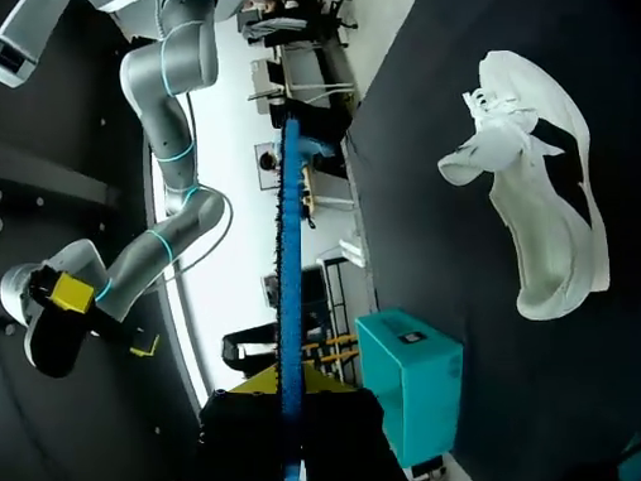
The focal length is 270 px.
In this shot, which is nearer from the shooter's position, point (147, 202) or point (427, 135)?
point (427, 135)

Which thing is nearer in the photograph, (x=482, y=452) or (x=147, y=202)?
(x=482, y=452)

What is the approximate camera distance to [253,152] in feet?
10.467

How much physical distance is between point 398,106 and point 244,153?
297.3 centimetres

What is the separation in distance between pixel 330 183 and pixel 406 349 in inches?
115.86

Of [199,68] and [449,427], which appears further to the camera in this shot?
[449,427]

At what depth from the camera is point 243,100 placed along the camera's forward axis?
3185 millimetres

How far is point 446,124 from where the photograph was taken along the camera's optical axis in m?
0.400

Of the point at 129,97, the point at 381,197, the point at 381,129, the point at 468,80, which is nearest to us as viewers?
the point at 468,80

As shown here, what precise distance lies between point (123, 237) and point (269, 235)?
1891 millimetres

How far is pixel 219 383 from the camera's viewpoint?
10.182 feet

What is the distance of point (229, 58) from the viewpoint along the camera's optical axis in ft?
10.385

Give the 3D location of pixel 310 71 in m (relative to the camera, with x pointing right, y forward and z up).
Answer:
(-0.089, 3.527, 2.622)

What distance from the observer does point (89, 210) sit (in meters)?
2.134

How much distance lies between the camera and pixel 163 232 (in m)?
0.521

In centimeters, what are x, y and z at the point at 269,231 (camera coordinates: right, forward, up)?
(-61.0, 319.8, 11.0)

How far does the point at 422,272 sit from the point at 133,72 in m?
0.732

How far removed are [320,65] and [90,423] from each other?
546.2 centimetres

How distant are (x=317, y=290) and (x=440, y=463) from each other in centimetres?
232.3

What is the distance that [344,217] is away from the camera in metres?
3.291

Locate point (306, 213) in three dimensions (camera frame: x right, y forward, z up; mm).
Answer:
(-154, 3004, 300)

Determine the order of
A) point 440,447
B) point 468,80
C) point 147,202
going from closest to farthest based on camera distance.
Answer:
1. point 468,80
2. point 440,447
3. point 147,202

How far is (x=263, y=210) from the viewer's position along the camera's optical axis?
10.488 ft
